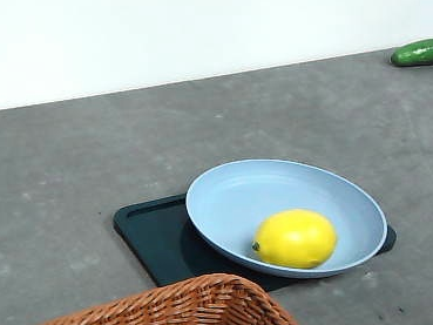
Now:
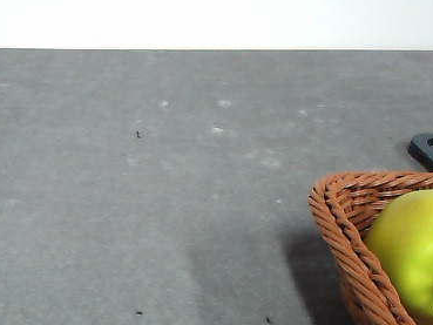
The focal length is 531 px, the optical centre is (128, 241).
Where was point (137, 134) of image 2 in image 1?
out of view
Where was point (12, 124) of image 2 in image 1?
out of view
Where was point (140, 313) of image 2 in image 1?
out of view
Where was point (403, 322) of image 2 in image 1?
out of view
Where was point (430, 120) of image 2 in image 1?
[130, 183]
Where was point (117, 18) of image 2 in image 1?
out of view
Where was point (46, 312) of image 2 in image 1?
out of view
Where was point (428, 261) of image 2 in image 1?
out of view
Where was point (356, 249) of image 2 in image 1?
out of view
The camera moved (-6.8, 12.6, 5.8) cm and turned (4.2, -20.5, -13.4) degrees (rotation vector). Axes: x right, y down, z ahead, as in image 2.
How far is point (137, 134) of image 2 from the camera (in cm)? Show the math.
Match in image 1: out of view, so can't triangulate
Estimated depth ≈ 50.7 cm
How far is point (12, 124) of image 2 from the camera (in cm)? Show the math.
Match in image 1: out of view, so can't triangulate
Estimated depth ≈ 52.3 cm
